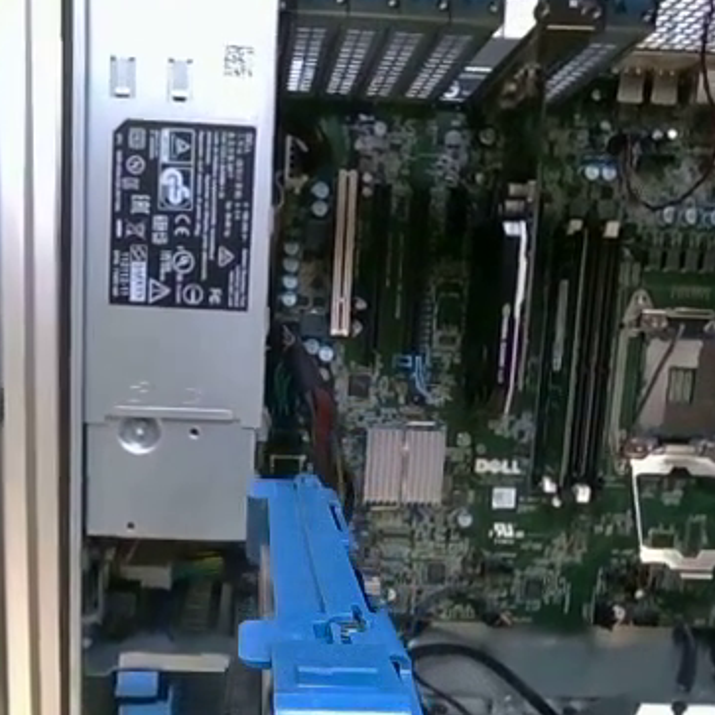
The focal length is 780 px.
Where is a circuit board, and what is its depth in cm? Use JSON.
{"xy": [501, 347], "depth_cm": 36.3}
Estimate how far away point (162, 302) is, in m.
0.283
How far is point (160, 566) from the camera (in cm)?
36.7
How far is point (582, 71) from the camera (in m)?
0.356
